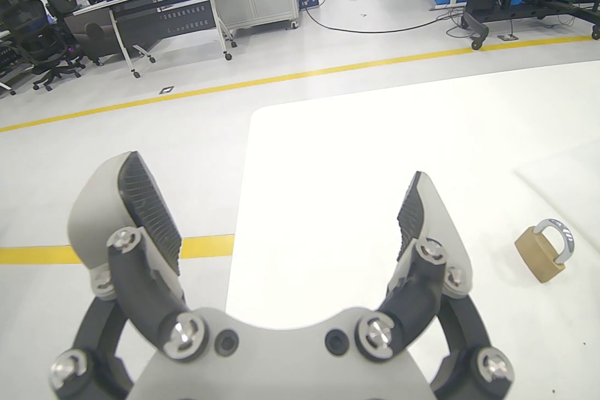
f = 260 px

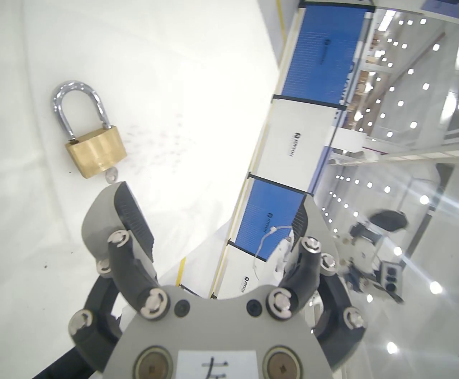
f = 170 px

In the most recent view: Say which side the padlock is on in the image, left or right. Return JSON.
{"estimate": "left"}

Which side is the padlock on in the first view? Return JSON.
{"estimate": "right"}

